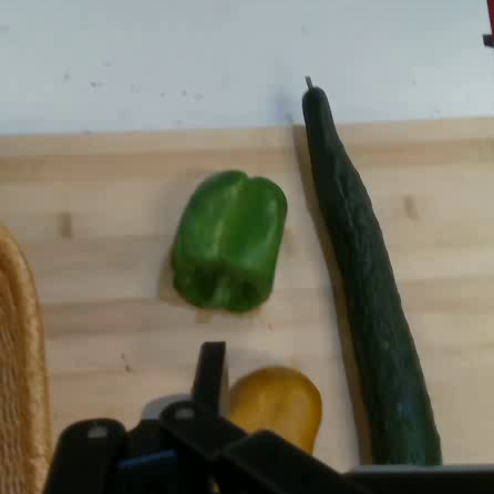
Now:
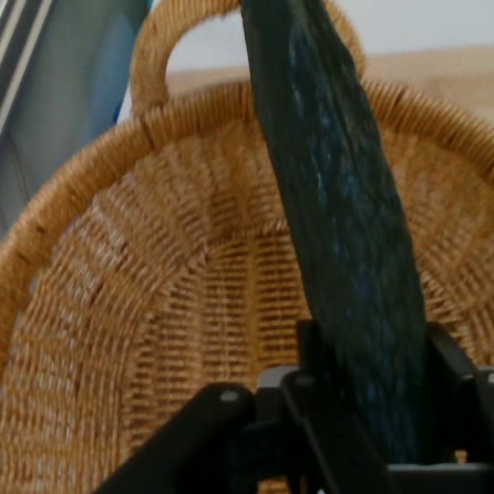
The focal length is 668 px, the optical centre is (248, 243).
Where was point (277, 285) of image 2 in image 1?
out of view
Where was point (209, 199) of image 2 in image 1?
out of view
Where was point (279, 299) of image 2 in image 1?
out of view
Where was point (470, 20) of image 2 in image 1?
[36, 113]
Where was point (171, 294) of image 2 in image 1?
out of view
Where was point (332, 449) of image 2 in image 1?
on the gripper
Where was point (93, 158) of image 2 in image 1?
out of view
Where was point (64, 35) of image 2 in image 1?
out of view
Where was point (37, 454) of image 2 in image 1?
out of view
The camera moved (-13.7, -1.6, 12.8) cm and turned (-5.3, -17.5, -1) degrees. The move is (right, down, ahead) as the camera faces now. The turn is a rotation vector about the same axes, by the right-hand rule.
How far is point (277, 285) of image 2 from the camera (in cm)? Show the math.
Match in image 1: out of view, so can't triangulate
Estimated depth: about 34.8 cm
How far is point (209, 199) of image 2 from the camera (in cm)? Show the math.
Match in image 1: out of view, so can't triangulate
Estimated depth: about 35.6 cm
